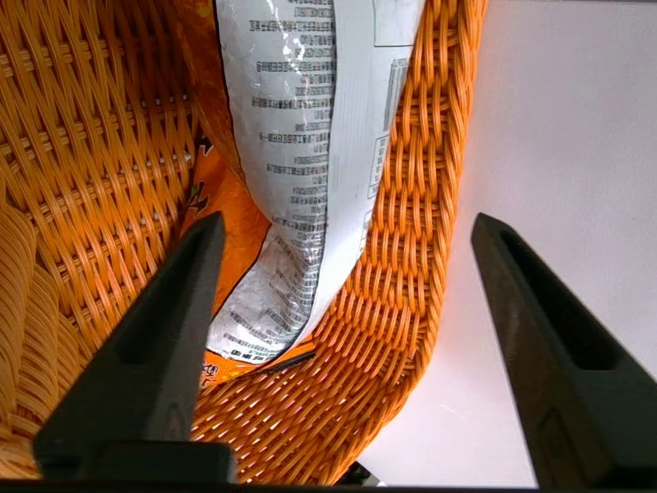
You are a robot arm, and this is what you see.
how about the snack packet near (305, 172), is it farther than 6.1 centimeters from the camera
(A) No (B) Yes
(B)
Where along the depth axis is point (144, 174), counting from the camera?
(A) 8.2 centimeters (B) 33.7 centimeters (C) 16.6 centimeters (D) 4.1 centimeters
(C)
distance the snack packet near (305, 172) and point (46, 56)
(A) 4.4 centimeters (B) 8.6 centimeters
(B)
